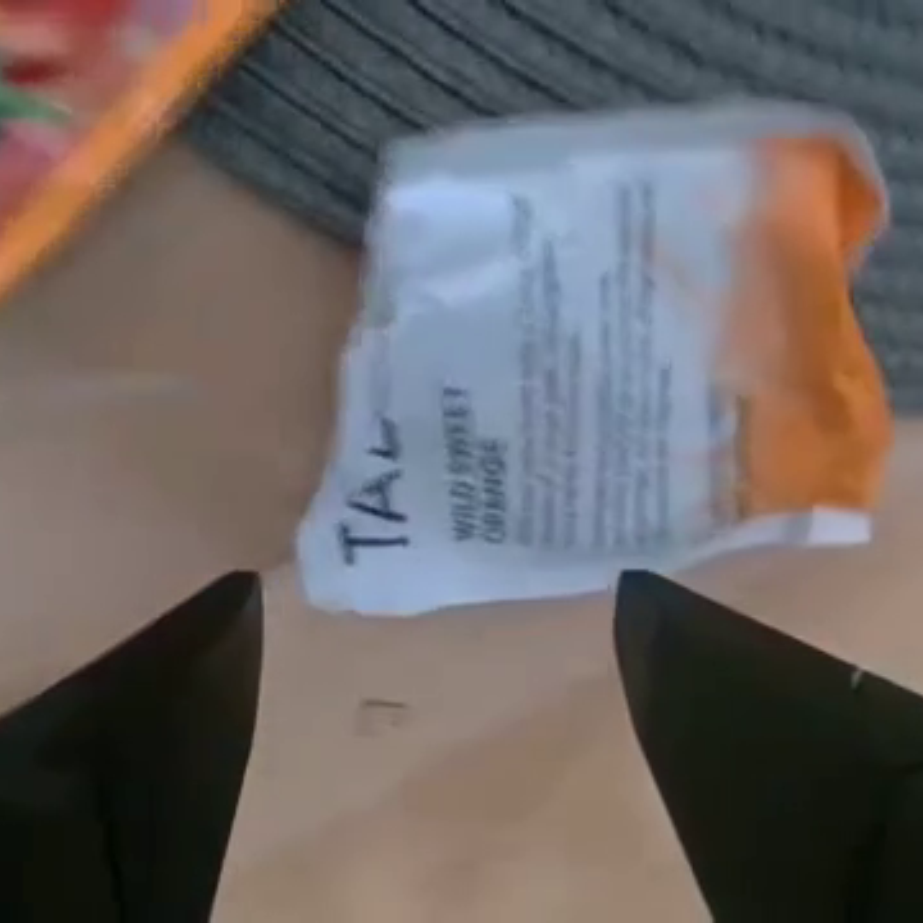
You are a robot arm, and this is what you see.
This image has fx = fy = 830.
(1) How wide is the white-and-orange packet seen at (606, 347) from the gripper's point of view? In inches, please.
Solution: About 2.7 in.
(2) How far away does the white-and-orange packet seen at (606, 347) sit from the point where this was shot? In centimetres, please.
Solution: About 10.3 cm.
